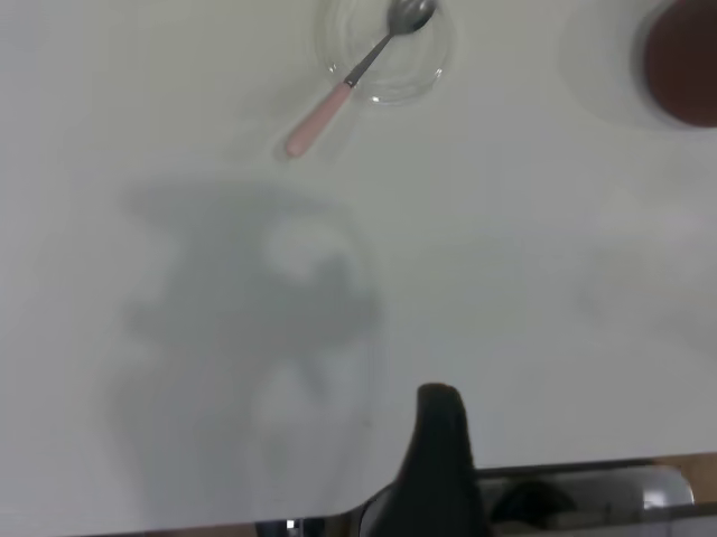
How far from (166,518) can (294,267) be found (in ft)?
0.610

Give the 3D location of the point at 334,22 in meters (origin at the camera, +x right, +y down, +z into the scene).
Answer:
(-0.021, -0.165, 0.447)

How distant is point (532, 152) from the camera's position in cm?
47.1

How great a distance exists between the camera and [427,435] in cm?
10.5

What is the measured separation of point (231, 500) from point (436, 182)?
0.254 metres

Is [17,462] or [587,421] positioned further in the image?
[587,421]

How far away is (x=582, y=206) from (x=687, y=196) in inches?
3.01

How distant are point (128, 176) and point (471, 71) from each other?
23.4 centimetres

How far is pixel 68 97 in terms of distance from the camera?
42.9cm

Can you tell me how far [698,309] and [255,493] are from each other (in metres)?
0.336

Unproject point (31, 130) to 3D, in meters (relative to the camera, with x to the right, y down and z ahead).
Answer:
(-0.206, -0.090, 0.427)

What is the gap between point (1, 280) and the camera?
430 mm

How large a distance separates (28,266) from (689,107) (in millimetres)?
431

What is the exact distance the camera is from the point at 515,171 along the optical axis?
47.0cm

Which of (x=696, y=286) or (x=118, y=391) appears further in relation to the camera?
(x=696, y=286)

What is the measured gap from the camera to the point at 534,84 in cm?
46.7

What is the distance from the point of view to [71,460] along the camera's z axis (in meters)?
0.445

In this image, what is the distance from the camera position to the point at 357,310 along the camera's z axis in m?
0.463

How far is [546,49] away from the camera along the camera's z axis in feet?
1.532

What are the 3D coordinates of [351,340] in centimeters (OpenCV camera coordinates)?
(-1.0, 4.4, 46.4)
